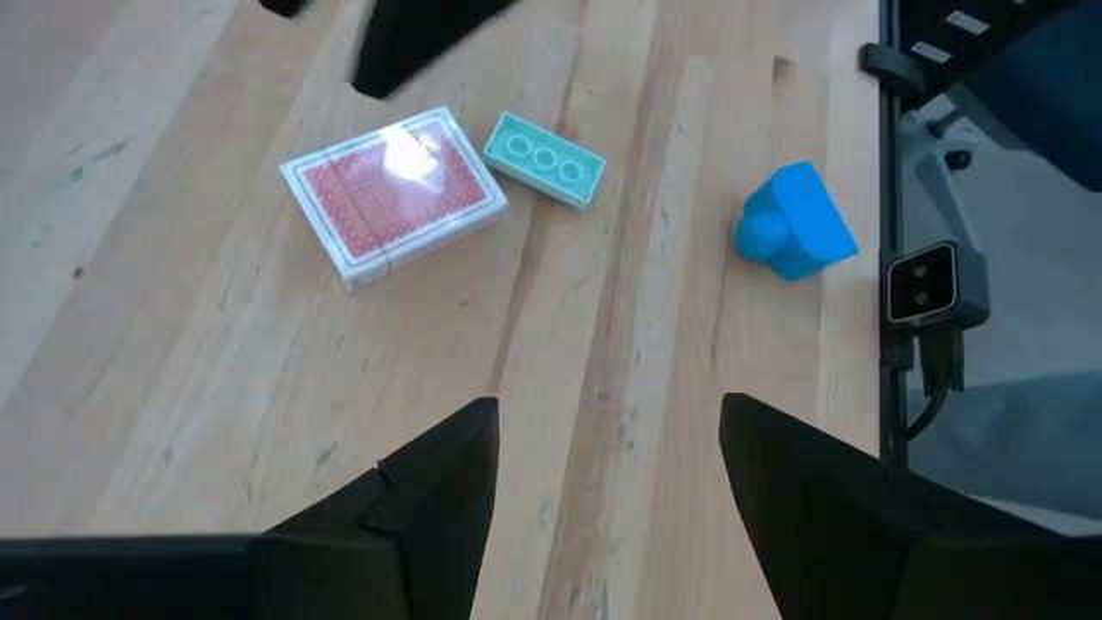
Measured across, the red playing-card box comes to 0.089 meters.
The span of the pale teal plastic block along its longest direction is 0.065 meters.
